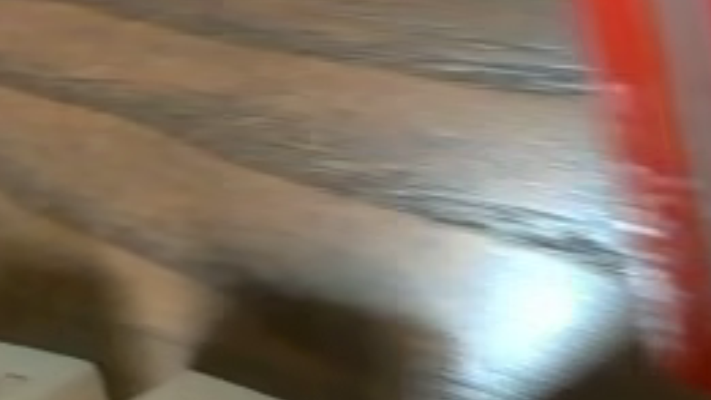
how far away is pixel (633, 363) from the camera in this shot
Measure in cm. Round it. Number only.
8
Compared with pixel (42, 303), is pixel (320, 200) closer to the camera? (Y/N)
Y
Under 4.9 centimeters from the camera, pixel (543, 47)? (Y/N)
N
Taking 20 centimeters as the threshold, is pixel (172, 156) beyond it from the camera? (Y/N)
N
Where along the depth axis is pixel (627, 278), counting from the camera (cm)? Round it. Number only.
8
distance from camera to pixel (96, 74) (cm)? Round it. Number only.
11
